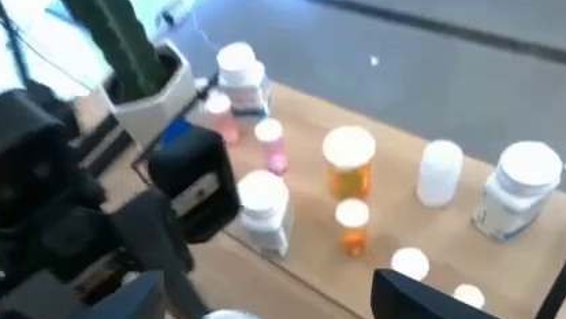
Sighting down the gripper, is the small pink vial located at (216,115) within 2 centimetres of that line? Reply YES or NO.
NO
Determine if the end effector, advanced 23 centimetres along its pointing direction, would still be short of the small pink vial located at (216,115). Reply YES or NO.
YES
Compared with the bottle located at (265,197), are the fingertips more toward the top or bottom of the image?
bottom
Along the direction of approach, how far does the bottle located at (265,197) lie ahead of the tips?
~25.5 centimetres
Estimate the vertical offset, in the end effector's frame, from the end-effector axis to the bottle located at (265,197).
down 6.3 centimetres
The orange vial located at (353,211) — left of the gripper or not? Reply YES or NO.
NO
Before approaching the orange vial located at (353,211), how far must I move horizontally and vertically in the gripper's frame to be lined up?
right 8.9 centimetres / down 7.3 centimetres
